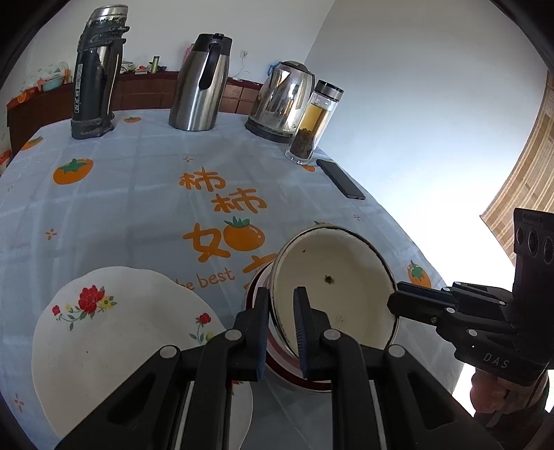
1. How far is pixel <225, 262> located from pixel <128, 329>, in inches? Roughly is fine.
5 inches or so.
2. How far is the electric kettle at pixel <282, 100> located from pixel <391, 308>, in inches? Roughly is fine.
23 inches or so.
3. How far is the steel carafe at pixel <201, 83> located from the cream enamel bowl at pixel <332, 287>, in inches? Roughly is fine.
18 inches or so.
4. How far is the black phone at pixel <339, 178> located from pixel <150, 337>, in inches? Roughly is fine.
20 inches or so.
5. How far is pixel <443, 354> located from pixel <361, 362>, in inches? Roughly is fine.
14 inches or so.
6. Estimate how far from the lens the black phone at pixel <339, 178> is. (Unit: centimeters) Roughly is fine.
51 centimeters, roughly.
